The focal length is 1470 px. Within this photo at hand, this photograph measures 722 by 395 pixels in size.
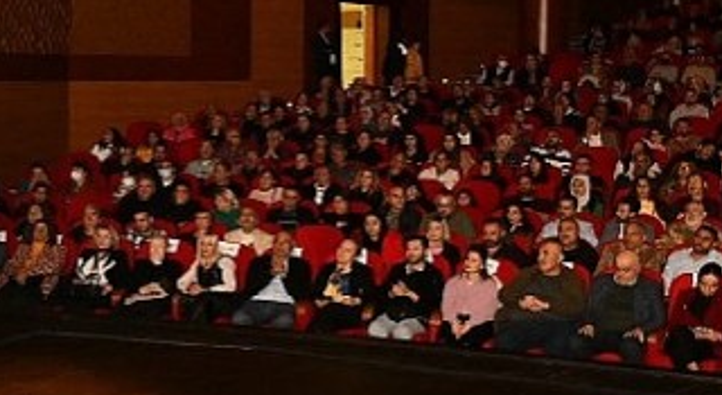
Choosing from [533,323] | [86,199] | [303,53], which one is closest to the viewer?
[533,323]

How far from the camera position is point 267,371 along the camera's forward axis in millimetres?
4321

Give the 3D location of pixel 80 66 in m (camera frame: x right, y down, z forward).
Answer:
(-2.02, -0.94, 10.43)

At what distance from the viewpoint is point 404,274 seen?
19.0ft

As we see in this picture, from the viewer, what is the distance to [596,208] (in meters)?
7.23

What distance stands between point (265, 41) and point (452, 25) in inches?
103

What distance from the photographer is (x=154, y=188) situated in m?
7.73

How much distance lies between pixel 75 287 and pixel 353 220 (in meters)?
1.41

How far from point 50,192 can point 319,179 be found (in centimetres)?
153

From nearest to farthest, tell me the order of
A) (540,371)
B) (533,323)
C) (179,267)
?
1. (540,371)
2. (533,323)
3. (179,267)

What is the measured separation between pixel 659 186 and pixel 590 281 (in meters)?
1.78

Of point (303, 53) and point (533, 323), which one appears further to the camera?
point (303, 53)

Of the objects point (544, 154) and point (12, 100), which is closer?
point (544, 154)

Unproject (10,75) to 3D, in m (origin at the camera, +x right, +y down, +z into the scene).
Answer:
(-2.35, -0.81, 9.70)

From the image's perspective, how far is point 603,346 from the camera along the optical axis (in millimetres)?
5226

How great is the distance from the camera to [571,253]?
587cm

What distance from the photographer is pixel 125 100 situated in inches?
420

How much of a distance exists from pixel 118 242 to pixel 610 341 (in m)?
2.34

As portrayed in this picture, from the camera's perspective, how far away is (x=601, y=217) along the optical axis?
23.3 feet

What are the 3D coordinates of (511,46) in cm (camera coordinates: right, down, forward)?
(146, -148, 1453)

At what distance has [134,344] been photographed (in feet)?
15.6

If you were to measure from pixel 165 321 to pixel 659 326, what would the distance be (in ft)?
5.62

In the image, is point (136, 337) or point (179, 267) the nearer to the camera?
point (136, 337)
